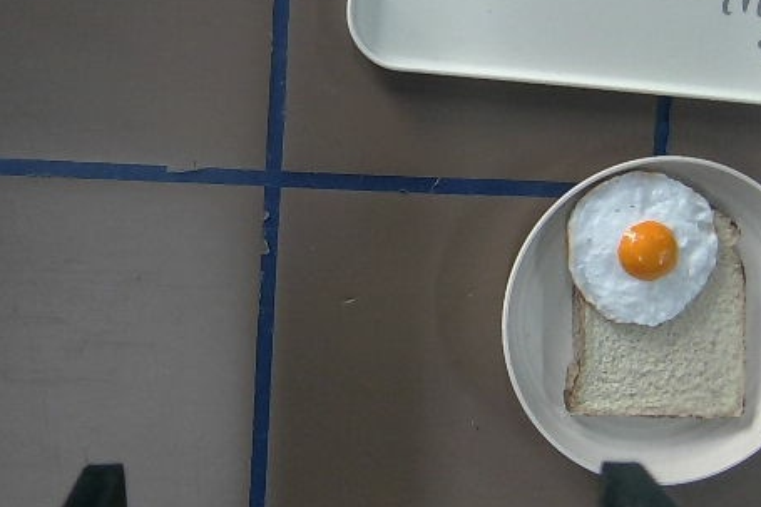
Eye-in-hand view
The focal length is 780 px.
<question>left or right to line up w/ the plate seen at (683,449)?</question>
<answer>right</answer>
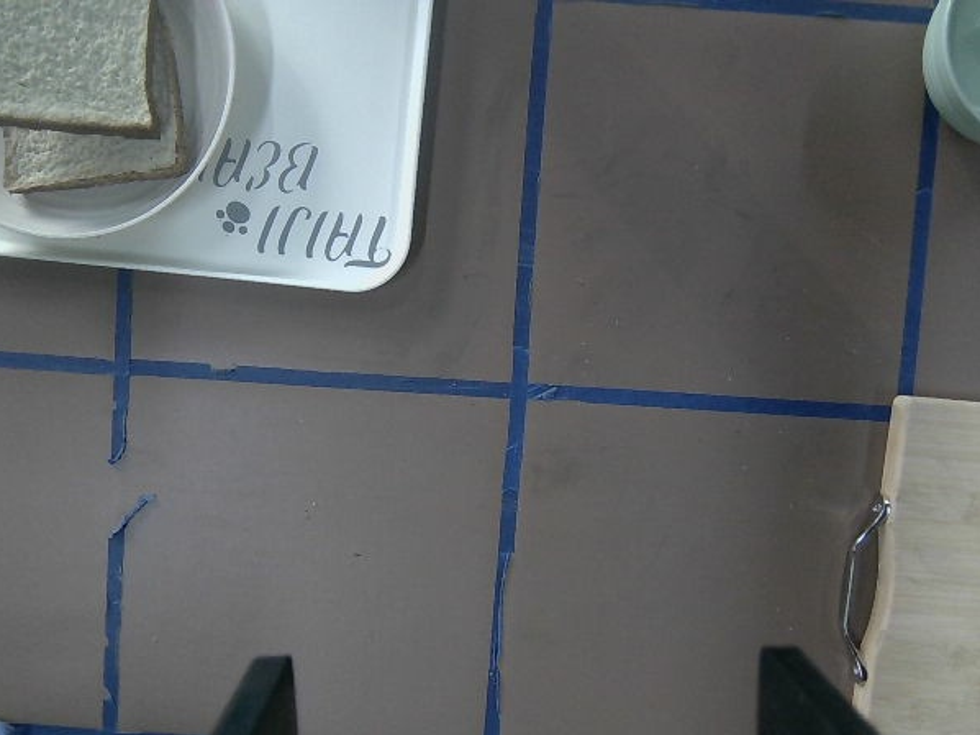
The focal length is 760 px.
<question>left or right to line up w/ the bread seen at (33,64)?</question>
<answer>left</answer>
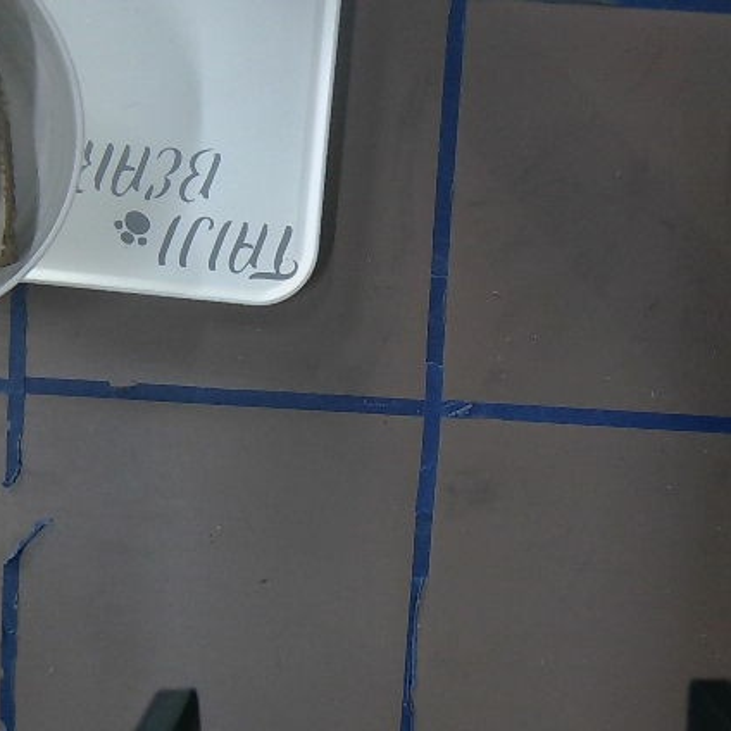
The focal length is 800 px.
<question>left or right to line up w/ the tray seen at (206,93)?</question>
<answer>left</answer>
